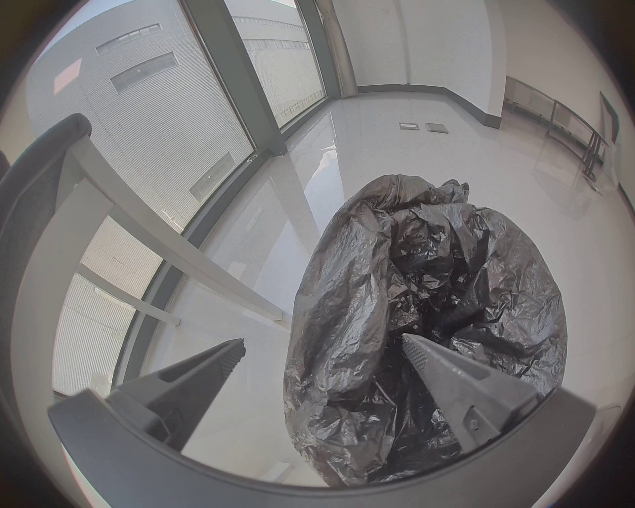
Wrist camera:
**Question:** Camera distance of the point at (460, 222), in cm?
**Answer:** 12.1

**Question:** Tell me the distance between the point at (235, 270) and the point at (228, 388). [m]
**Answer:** 0.316

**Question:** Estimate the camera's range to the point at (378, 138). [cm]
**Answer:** 72.4

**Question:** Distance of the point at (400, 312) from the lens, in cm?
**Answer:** 14.5

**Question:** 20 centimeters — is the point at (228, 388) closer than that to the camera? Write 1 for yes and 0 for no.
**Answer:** 0

